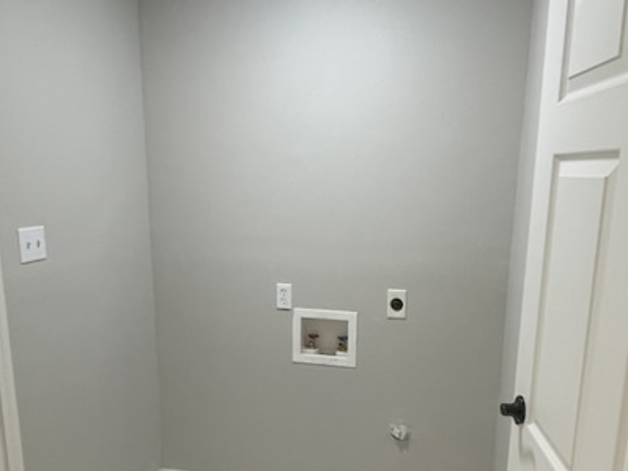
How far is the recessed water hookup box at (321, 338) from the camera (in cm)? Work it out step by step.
Endpoints: (292, 338), (356, 338)
Actual size ≈ 28.2 cm
Size in pixels = 356 − 292 = 64 px
Focal length ≈ 520 px
Depth = focal length × actual size / size in pixels = 520 × 28.2 / 64 = 229.1 cm
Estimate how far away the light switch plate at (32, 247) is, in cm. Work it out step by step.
Endpoints: (31, 226), (31, 264)
Actual size ≈ 12.8 cm
Size in pixels = 264 − 226 = 38 px
Depth = focal length × actual size / size in pixels = 520 × 12.8 / 38 = 175.2 cm
